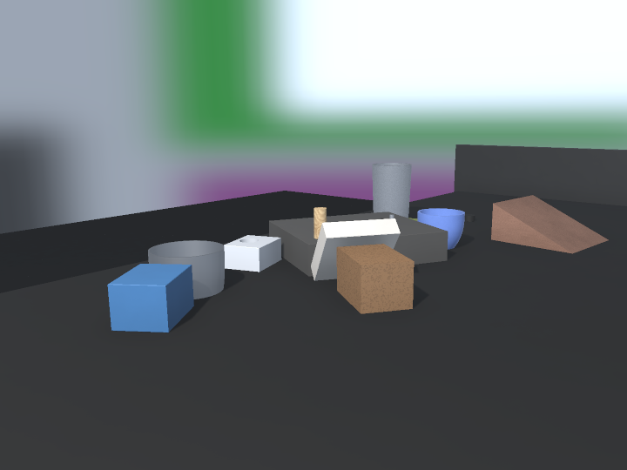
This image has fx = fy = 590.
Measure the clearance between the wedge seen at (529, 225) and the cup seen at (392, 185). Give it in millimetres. 172 mm
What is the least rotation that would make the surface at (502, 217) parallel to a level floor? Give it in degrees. 90°
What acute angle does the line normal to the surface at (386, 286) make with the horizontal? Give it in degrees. 0°
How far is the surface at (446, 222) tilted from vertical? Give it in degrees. 2°
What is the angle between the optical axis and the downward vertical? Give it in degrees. 78°
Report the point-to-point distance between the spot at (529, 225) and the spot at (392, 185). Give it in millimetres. 252 mm
